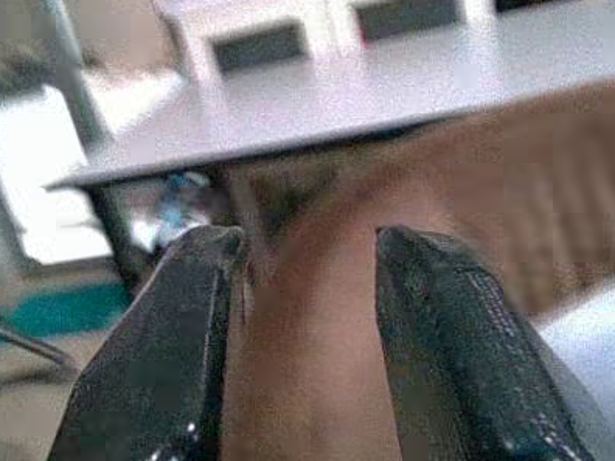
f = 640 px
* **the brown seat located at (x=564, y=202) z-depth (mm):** 670
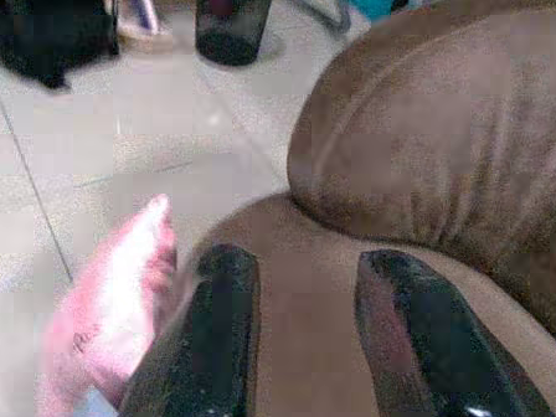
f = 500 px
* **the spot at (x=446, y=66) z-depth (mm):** 562
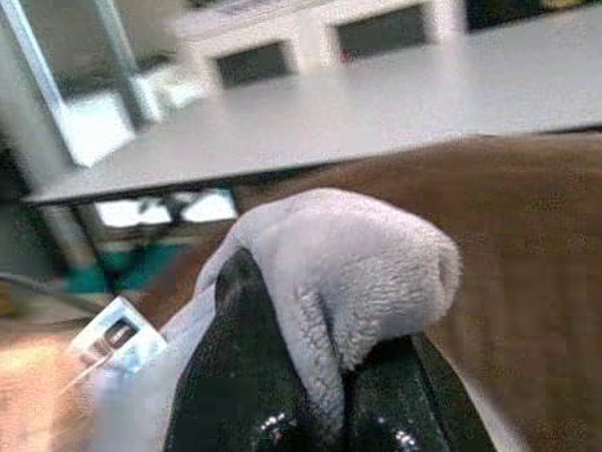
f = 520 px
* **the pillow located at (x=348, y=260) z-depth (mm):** 68
